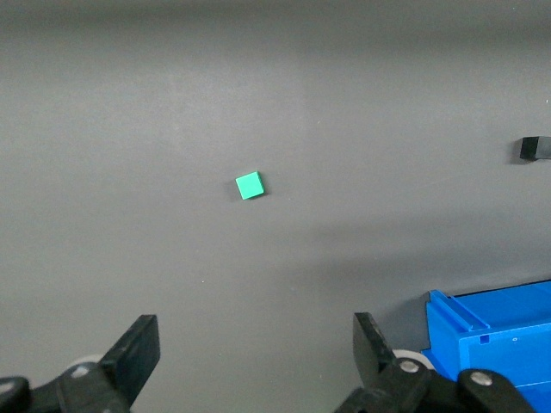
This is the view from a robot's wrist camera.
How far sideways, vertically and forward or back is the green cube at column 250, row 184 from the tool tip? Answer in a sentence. Along the gripper's own axes, the green cube at column 250, row 184 is offset from the fingertips by 3.5 cm to the left, 7.0 cm up and 37.5 cm forward.
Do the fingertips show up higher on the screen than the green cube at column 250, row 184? No.
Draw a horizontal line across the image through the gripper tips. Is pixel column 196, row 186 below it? No.
